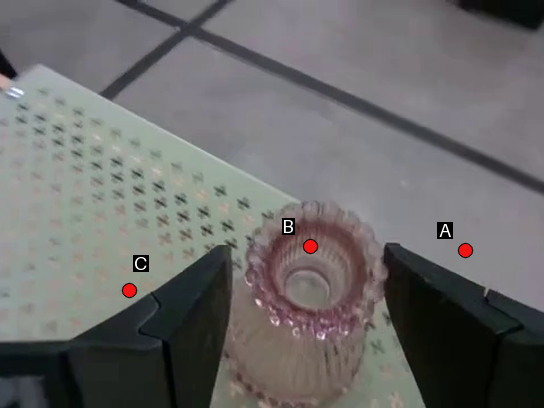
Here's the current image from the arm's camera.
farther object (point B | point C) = point C
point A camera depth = 1213 mm
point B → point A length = 1281 mm
